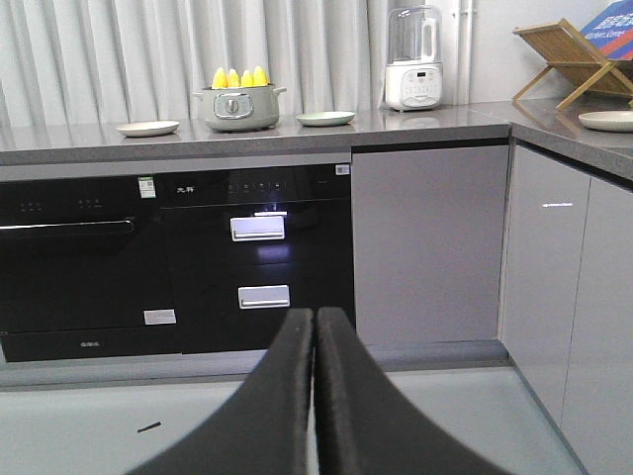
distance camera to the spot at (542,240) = 1.27 m
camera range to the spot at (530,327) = 1.37 m
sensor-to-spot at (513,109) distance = 1.70 m
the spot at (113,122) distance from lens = 2.06 m
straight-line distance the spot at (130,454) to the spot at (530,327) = 1.19 m
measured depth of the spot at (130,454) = 1.42 m
